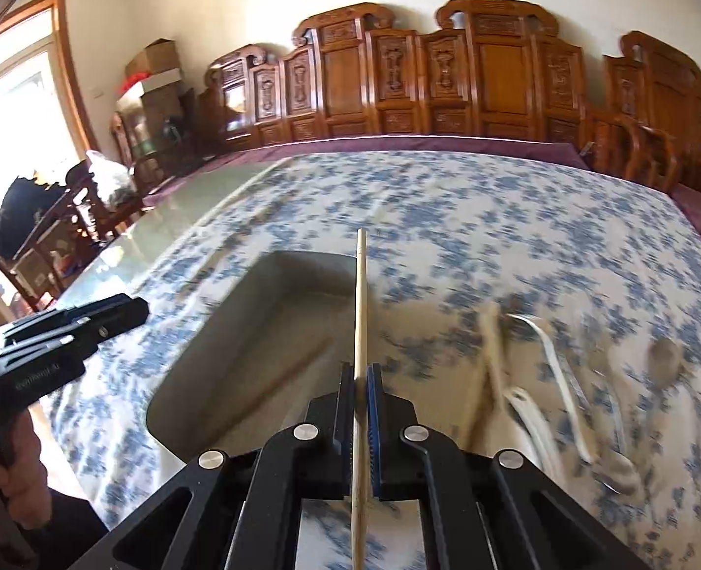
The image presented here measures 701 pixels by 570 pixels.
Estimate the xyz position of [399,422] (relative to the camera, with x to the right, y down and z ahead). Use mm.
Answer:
(15, 42, 85)

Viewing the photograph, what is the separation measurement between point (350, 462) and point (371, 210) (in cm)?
39.9

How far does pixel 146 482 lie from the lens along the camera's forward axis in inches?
6.94

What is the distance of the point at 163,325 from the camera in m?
0.330

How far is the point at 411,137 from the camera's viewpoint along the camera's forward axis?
3.631ft

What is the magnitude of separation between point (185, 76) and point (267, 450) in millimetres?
2339

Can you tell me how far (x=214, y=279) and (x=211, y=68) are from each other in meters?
1.806

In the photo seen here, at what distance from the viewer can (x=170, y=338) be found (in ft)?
1.018

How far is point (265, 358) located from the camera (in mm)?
263

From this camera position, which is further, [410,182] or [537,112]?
[537,112]

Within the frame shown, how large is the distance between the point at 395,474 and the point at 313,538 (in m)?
0.141

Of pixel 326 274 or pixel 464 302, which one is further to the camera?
pixel 326 274

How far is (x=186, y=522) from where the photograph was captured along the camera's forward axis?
0.040 meters

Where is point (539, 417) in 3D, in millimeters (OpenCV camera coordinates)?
(132, 91, 166)

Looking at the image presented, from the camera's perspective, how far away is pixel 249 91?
138.1 cm

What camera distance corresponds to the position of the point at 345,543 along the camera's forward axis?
0.138 m

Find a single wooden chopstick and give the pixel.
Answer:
[361, 341]

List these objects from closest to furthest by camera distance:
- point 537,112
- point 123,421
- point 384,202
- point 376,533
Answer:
point 376,533, point 123,421, point 384,202, point 537,112
